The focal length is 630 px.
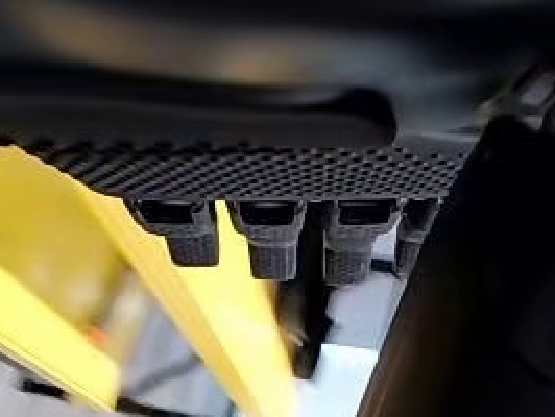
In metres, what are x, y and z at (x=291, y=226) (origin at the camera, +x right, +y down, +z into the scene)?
(0.003, 0.004, 0.139)

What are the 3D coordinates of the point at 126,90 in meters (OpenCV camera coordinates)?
(-0.015, -0.012, 0.069)

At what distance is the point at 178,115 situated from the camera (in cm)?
7.2

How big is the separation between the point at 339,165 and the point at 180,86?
0.084 ft

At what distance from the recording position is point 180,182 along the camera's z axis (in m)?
0.097

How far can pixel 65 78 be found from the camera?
0.068 m

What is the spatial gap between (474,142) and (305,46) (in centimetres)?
2.5

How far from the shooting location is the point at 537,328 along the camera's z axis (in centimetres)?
6.4

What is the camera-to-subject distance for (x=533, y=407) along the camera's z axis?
2.57 inches

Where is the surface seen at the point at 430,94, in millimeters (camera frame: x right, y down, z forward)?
(15, -11, 65)

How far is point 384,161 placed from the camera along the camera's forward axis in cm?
8.3

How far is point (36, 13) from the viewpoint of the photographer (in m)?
0.061

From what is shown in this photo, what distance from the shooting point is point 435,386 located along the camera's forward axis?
0.071 metres

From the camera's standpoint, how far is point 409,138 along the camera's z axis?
0.076m
